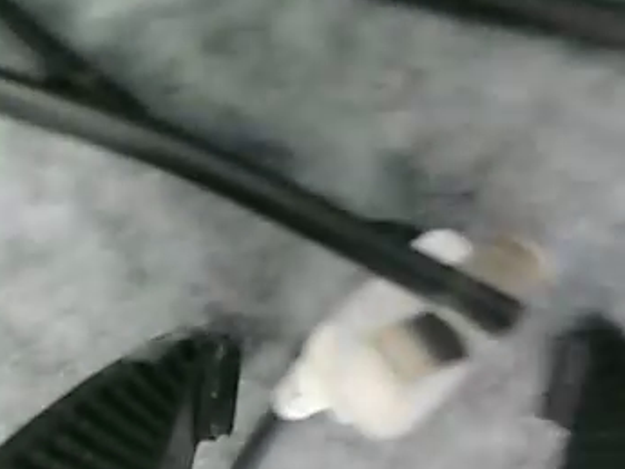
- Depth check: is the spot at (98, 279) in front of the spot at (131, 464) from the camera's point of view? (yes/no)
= No
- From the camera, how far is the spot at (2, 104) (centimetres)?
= 8.8
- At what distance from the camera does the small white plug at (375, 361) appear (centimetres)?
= 11.0
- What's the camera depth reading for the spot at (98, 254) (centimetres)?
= 11.4
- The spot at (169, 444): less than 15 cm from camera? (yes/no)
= Yes
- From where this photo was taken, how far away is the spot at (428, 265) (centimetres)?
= 10.3
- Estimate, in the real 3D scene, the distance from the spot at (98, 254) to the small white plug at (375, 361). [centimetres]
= 4.1
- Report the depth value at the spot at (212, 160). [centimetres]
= 9.4
